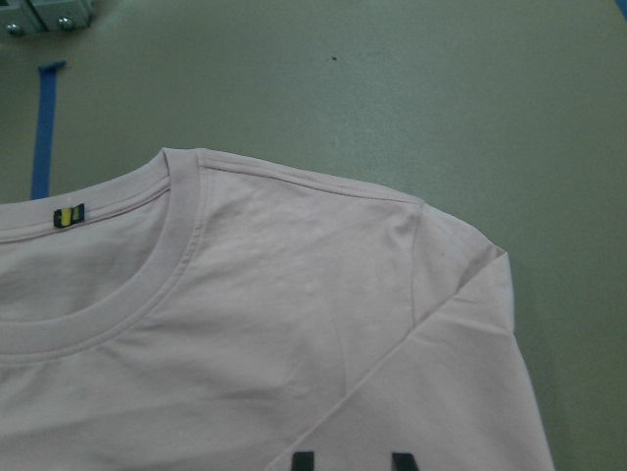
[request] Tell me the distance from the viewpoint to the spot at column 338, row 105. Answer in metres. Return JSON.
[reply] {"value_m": 0.290}
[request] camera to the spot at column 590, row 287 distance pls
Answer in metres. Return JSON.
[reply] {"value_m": 0.244}
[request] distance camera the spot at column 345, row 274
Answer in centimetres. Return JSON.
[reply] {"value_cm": 24.4}
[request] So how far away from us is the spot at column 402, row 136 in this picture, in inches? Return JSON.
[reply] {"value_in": 11.1}
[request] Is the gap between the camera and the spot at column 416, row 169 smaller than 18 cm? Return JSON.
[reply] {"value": false}
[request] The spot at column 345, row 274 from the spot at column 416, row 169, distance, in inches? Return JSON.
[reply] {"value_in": 3.2}
